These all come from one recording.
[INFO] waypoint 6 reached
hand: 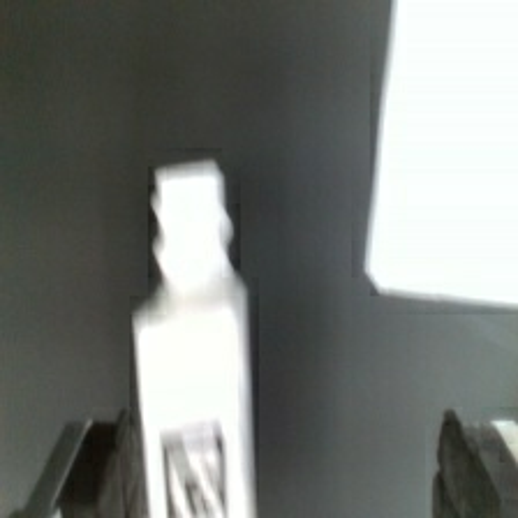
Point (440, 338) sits 14.2 centimeters from the camera.
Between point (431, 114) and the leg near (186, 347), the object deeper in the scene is point (431, 114).
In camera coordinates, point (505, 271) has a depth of 14.1 centimeters.
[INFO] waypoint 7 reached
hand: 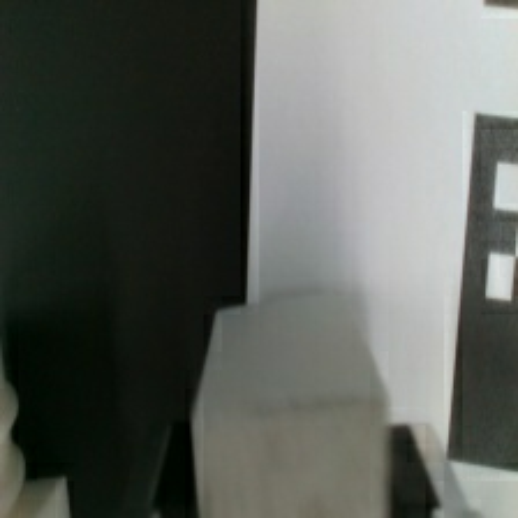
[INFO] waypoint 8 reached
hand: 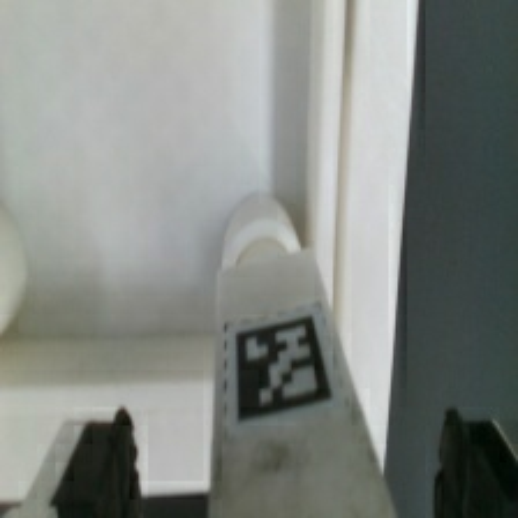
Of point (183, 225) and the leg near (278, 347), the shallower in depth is the leg near (278, 347).
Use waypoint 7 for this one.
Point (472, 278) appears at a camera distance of 9.7 centimeters.
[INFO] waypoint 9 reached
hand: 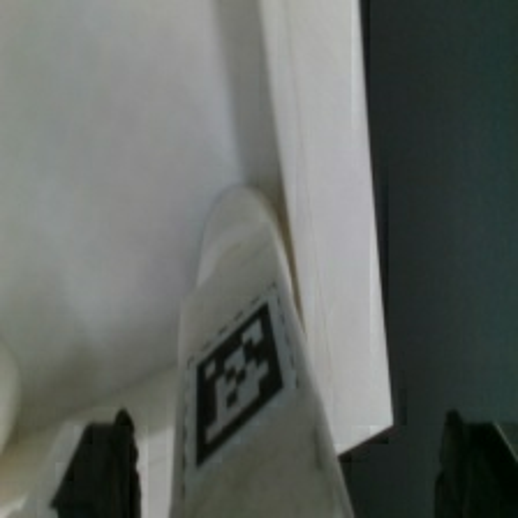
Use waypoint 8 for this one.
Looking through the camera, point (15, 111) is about 14.4 centimeters away.
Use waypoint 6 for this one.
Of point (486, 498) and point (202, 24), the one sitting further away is point (202, 24).
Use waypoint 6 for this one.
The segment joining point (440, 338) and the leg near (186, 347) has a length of 9.7 centimeters.
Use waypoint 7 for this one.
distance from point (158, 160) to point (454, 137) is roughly 7.8 centimeters
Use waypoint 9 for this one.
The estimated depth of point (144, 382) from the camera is 15.6 centimeters.
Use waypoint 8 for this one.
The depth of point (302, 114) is 15.0 centimeters.
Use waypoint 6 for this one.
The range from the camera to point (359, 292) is 14.2 centimeters.
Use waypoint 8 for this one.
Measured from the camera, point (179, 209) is 15.3 centimeters away.
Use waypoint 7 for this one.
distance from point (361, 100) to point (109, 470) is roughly 9.2 centimeters
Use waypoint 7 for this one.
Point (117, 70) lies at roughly 9.8 centimeters from the camera.
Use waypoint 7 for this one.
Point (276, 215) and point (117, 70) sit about 4.8 centimeters from each other.
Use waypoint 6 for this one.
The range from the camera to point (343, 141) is 13.8 centimeters.
